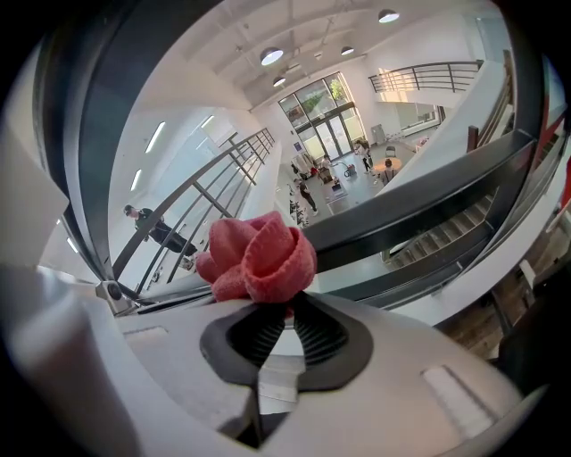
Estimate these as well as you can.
farther one between the surface at column 400, row 147 and the surface at column 268, row 164:
The surface at column 400, row 147
the surface at column 403, row 146 distance from viewpoint:
467 centimeters
the surface at column 410, row 257 distance from viewpoint:
216 centimeters
the surface at column 235, row 124 camera depth:
325 centimeters
distance from camera to the surface at column 326, row 120:
550 centimeters
